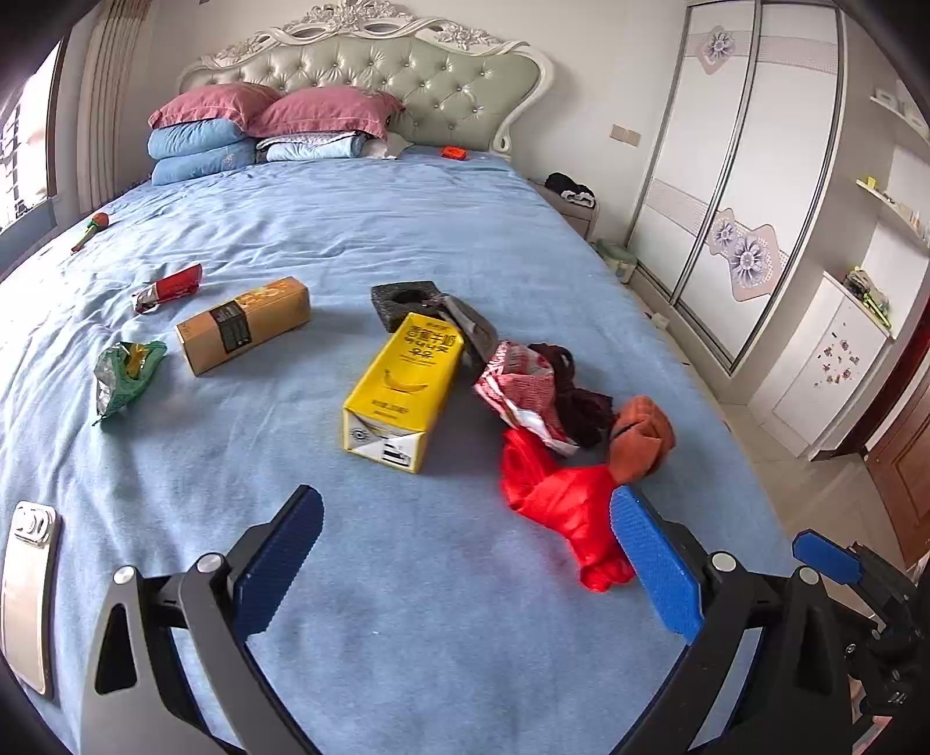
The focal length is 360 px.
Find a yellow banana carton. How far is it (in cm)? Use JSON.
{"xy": [392, 410], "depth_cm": 19.0}
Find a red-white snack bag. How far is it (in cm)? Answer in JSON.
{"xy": [518, 378], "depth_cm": 21.4}
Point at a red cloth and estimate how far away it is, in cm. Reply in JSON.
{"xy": [569, 502], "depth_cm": 16.4}
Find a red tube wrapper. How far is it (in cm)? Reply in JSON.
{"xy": [182, 284], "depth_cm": 31.1}
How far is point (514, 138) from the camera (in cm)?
158.9
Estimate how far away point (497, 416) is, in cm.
25.7
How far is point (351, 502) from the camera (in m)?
0.19
